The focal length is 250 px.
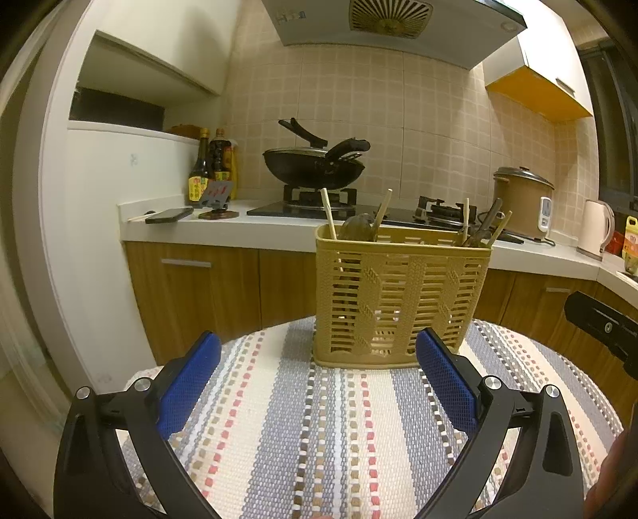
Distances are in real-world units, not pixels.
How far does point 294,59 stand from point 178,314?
3.583 feet

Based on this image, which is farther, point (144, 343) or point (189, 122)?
point (189, 122)

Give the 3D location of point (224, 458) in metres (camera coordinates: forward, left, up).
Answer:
(0.143, 0.077, -0.157)

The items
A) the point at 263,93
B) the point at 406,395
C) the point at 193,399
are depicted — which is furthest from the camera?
the point at 263,93

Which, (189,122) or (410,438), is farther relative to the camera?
(189,122)

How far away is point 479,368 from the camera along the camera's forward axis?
23.7cm

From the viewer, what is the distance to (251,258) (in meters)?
0.477

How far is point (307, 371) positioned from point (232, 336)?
365 mm

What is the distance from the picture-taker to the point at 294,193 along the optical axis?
758 millimetres

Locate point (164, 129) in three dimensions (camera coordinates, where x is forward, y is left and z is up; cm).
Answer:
(91.1, 77.4, 68.1)

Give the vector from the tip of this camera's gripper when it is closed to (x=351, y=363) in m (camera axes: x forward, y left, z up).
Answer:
(0.127, -0.036, -0.075)

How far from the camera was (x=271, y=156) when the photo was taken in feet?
2.061

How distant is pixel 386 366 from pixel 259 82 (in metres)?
1.149

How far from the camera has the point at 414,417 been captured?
187 mm

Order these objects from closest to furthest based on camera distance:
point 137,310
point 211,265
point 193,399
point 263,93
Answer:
point 193,399
point 211,265
point 137,310
point 263,93

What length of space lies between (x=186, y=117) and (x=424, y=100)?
3.577 feet

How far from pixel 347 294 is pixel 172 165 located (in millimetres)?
761

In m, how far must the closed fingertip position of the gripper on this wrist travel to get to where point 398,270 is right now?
0.115

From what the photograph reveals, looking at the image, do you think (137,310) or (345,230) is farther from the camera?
(137,310)

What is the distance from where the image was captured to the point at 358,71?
2.629 ft

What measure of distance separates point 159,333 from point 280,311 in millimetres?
405

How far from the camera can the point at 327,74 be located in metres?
0.818

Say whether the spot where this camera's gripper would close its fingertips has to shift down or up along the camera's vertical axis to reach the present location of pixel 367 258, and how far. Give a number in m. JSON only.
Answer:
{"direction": "up", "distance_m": 0.041}

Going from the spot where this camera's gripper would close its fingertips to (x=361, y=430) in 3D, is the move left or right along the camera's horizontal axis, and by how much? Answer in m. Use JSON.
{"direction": "right", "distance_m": 0.037}

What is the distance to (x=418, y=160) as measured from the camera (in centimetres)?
91.1

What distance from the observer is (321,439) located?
0.561 ft

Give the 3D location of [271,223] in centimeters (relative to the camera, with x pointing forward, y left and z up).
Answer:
(44.4, 8.9, 7.6)
